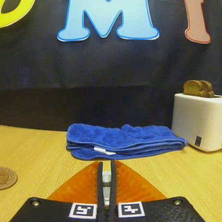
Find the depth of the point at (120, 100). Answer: That's 55.2 cm.
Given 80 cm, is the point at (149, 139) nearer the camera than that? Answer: Yes
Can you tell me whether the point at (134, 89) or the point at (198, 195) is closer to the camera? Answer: The point at (198, 195) is closest.
